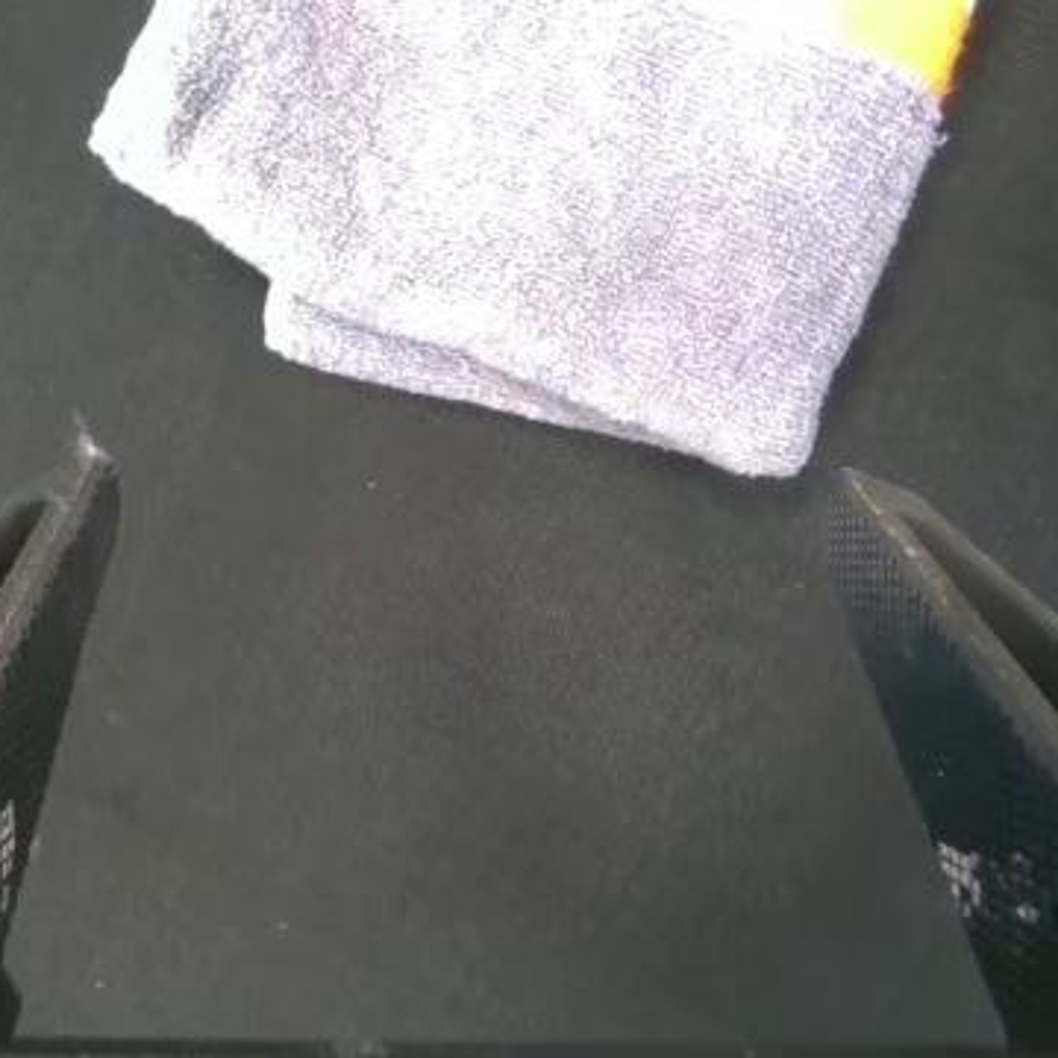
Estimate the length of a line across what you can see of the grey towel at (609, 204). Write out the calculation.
Actual span ~ 16.9 cm
Endpoints: (117, 83), (879, 271)
Apparent span = sqrt((879 - 117)**2 + (271 - 83)**2) = 785 px
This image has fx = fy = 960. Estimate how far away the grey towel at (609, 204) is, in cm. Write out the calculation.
Depth = focal length * actual span / apparent span = 960 * 16.9 / 785 = 20.7 cm
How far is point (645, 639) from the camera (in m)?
0.26
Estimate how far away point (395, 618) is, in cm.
26.9
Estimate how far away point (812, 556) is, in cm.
25.5
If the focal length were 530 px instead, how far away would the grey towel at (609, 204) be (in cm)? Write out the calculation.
Depth = focal length * actual span / apparent span = 530 * 16.9 / 785 = 11.4 cm
